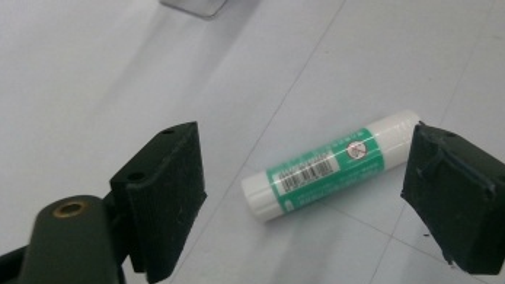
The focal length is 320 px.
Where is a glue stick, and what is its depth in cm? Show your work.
Position in the image: (370, 150)
Opposite edges: (326, 144), (345, 187)
Size in pixels = √((345 - 326)² + (187 - 144)²) = 47 px
True size ≈ 2.4 cm
Distance = focal length × true size / size in pixels = 320 × 2.4 / 47 = 16.3 cm
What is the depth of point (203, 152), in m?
0.20
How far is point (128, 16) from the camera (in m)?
0.25
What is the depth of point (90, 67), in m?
0.24
